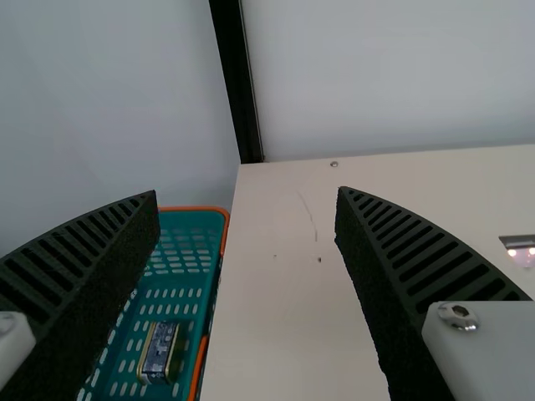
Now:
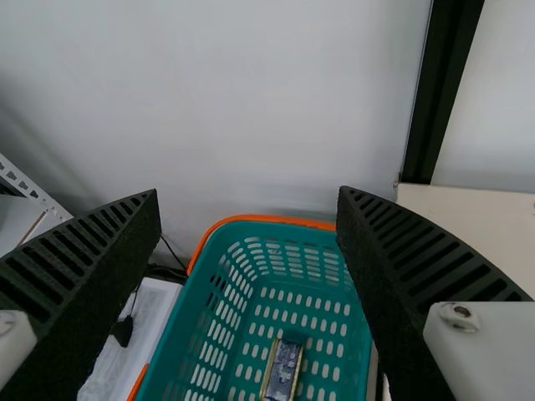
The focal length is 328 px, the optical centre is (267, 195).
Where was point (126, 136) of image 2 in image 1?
[4, 159]
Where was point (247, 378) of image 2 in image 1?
[129, 371]
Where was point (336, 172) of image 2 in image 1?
[199, 171]
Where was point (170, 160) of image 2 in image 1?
[52, 181]
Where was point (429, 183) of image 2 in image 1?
[262, 160]
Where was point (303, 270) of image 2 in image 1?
[181, 263]
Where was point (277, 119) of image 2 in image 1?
[140, 126]
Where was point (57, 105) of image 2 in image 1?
out of view
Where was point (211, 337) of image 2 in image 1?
hidden
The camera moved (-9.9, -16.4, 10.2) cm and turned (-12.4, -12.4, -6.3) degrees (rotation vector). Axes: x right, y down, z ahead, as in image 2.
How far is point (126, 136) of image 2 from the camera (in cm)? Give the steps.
Same point in image 1: (4, 159)
Lens distortion: small
Corrected for the turn = (4, 159) rotated by (12.4, 12.4, 6.3) degrees = (103, 71)
Disparity in y = 71 − 136 = -65 px
Pixels from centre = 71 − 195 = -124 px
Depth = (focal length × move down − pixels from centre × move ahead) / disparity = (328 × (-16.4) − (-124) × 10.2) / (-65) = (-5379.2 − (-1264.8)) / (-65) = -4114.4 / (-65) = 63.3 cm
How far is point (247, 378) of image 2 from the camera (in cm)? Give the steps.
Same point in image 1: (129, 371)
Lens distortion: small
Corrected for the turn = (129, 371) rotated by (12.4, 12.4, 6.3) degrees = (202, 270)
Disparity in y = 270 − 378 = -108 px
Pixels from centre = 270 − 195 = 75 px
Depth = (focal length × move down − pixels from centre × move ahead) / disparity = (328 × (-16.4) − 75 × 10.2) / (-108) = (-5379.2 − 765) / (-108) = -6144.2 / (-108) = 56.9 cm
